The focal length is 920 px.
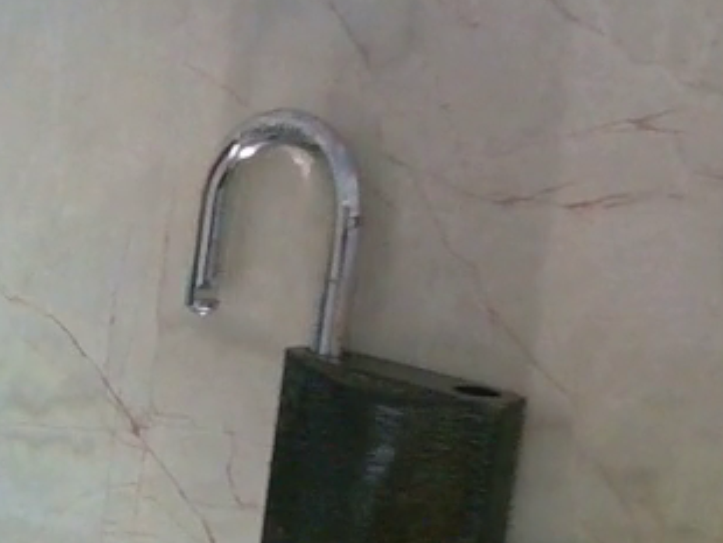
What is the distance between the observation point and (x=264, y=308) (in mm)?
131

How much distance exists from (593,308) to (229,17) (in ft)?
0.225

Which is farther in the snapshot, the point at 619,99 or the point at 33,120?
the point at 33,120

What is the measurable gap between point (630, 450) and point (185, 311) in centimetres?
6.9

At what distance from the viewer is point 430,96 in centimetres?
11.7

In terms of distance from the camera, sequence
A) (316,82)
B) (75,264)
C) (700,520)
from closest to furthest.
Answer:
(700,520), (316,82), (75,264)

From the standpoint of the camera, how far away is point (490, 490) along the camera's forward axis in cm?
10.2

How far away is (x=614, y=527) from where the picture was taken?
10.4 cm

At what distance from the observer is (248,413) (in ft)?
0.435

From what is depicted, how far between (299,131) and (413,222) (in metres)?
0.020

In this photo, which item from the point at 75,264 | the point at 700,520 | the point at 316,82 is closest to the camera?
the point at 700,520

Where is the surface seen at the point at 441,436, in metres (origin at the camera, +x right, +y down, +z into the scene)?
(0.009, 0.018, 0.101)

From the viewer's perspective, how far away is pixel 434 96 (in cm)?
11.7

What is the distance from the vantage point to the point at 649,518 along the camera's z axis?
10.2cm

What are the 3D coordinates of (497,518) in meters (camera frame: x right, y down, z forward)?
(0.016, 0.028, 0.105)

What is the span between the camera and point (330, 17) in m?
0.125

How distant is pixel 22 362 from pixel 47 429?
0.013m

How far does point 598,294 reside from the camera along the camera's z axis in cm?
10.5

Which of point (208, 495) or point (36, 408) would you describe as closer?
point (208, 495)

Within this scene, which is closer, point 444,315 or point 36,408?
point 444,315

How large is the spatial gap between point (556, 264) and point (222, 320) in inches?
2.04

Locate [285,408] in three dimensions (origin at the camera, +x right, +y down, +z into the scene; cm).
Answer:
(-0.9, 1.7, 11.3)

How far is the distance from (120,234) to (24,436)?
4.1cm
